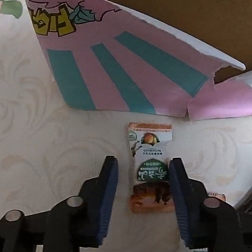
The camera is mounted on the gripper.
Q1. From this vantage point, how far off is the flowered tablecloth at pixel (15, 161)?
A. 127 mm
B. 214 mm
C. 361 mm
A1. A

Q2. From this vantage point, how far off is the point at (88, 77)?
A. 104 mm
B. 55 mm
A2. A

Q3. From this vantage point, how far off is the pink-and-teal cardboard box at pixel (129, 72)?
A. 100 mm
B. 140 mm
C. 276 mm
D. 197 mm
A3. A

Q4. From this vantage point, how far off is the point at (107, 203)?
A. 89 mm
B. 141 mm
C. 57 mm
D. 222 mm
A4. A

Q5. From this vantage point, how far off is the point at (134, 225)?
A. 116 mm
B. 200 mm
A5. A

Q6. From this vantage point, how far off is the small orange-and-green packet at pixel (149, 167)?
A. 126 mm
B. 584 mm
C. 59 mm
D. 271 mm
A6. A

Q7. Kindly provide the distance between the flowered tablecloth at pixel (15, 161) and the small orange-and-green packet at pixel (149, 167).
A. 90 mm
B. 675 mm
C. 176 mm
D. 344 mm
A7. A

